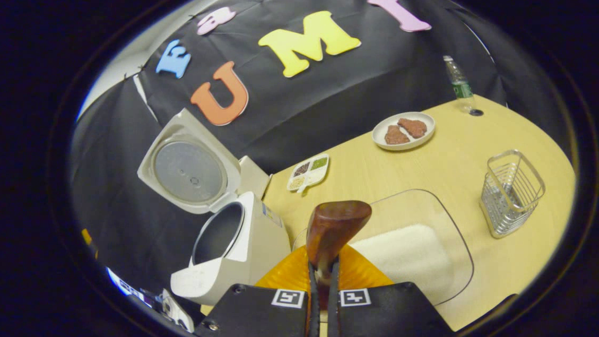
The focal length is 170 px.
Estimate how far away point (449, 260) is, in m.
0.158
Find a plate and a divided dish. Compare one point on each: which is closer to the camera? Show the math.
Plate: at (402, 130), depth ≈ 47.4 cm
Divided dish: at (308, 173), depth ≈ 56.1 cm
Comparison: 47.4 < 56.1
Closer to the camera: plate
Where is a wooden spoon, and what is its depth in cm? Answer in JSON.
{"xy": [331, 232], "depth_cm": 8.2}
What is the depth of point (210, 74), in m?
0.526
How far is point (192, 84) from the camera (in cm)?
53.5
